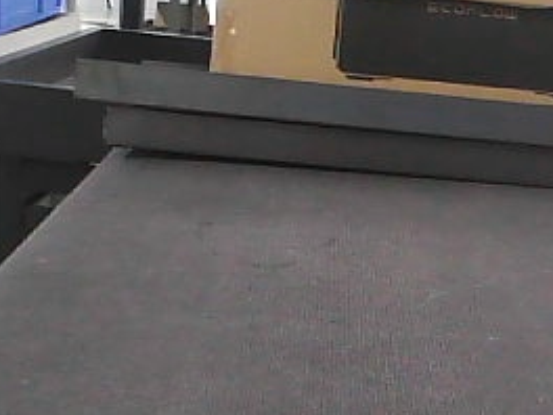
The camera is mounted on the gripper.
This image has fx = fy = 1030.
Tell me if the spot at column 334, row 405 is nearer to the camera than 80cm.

Yes.

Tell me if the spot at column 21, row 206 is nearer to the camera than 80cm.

No.

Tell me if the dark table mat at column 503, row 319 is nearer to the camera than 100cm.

Yes.

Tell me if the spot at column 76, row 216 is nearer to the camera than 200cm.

Yes.

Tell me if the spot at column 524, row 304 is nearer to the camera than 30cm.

No.

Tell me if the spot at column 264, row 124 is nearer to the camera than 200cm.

Yes.

